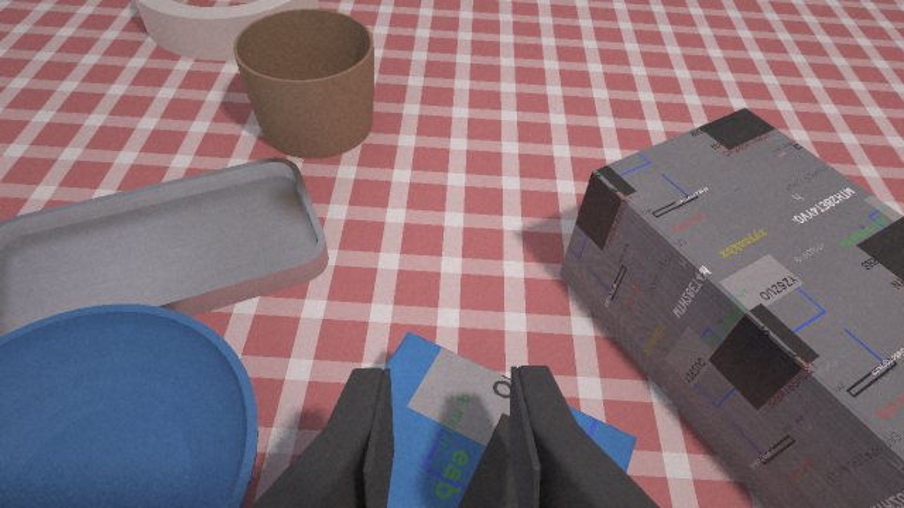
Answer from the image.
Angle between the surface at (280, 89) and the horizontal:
89 degrees
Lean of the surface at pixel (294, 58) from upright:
4 degrees
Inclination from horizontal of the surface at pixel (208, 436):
34 degrees
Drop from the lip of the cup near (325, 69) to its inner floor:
0.039 m
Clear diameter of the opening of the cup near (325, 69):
0.057 m
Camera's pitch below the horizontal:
50 degrees
